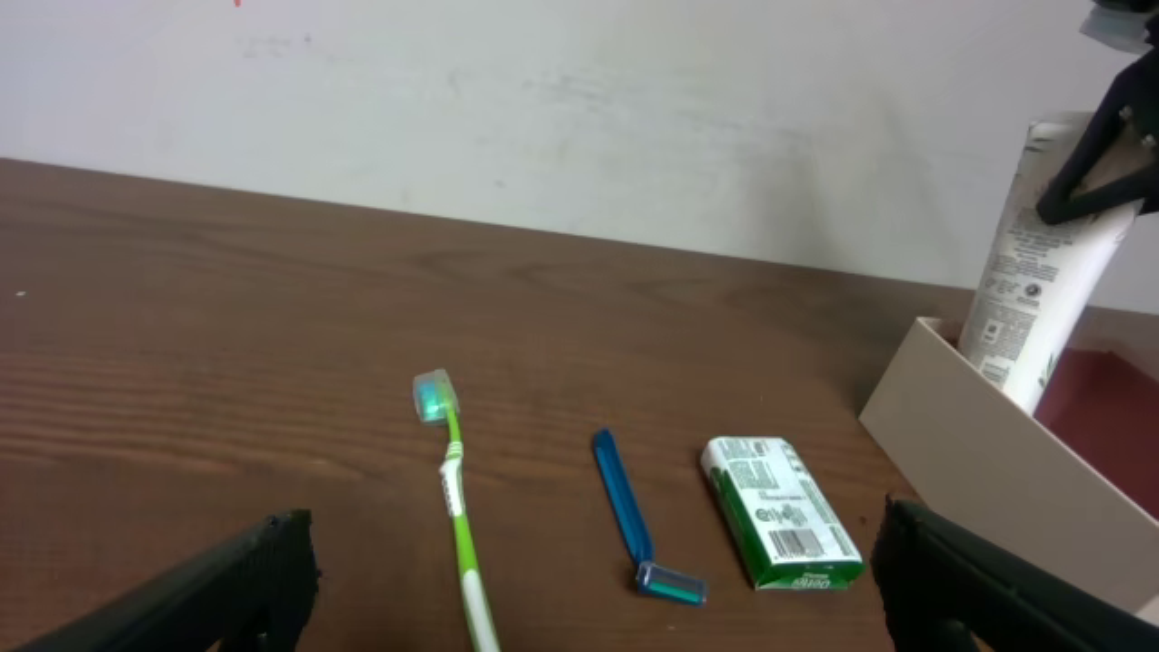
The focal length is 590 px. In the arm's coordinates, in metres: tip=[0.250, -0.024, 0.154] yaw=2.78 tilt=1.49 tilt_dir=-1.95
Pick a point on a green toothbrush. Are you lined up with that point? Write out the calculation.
Green toothbrush: pixel (437, 404)
Where the gripper would land, going straight down: below the picture
Gap right in the picture ≈ -0.054 m
Gap up in the picture ≈ 0.207 m
Picture right, in the arm's axes = (cos(yaw), sin(yaw)) = (cos(2.78), sin(2.78)) = (-0.935, 0.354)
Picture up, in the arm's axes = (-sin(yaw), cos(yaw)) = (-0.354, -0.935)
Move = gap right × picture right + gap up × picture up = -0.054 × (-0.935, 0.354) + 0.207 × (-0.354, -0.935) = (-0.023, -0.213) m
Target = tip + move = (0.250, -0.024) + (-0.023, -0.213) = (0.227, -0.237) m
Length of the move = √((-0.023)² + (-0.213)²) = 0.214 m
Lined up (within 0.02 m)? 0.214 ≥ 0.02, so no
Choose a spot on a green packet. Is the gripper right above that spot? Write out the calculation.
Green packet: pixel (799, 551)
Where the gripper would land, going straight down: below the picture
Gap right in the picture ≈ 0.139 m
Gap up in the picture ≈ 0.125 m
Picture right, in the arm's axes = (cos(yaw), sin(yaw)) = (cos(2.78), sin(2.78)) = (-0.935, 0.354)
Picture up, in the arm's axes = (-sin(yaw), cos(yaw)) = (-0.354, -0.935)
Move = gap right × picture right + gap up × picture up = 0.139 × (-0.935, 0.354) + 0.125 × (-0.354, -0.935) = (-0.174, -0.068) m
Target = tip + move = (0.250, -0.024) + (-0.174, -0.068) = (0.076, -0.092) m
Length of the move = √((-0.174)² + (-0.068)²) = 0.187 m
Lined up (within 0.02 m)? 0.187 ≥ 0.02, so no
